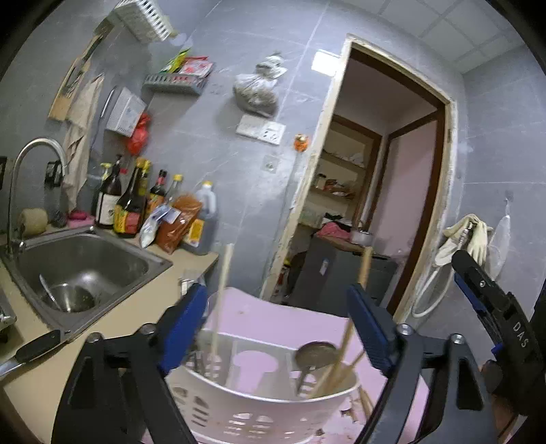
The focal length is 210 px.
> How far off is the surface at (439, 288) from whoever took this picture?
The camera depth at the surface at (439, 288) is 789 mm.
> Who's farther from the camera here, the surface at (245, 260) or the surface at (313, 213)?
Looking at the surface at (245, 260) and the surface at (313, 213), the one further back is the surface at (313, 213).
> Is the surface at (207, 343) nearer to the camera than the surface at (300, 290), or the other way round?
Of the surface at (207, 343) and the surface at (300, 290), the one nearer the lens is the surface at (207, 343).
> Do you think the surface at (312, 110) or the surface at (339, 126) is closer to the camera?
Of the two, the surface at (312, 110) and the surface at (339, 126), the one nearest the camera is the surface at (312, 110).
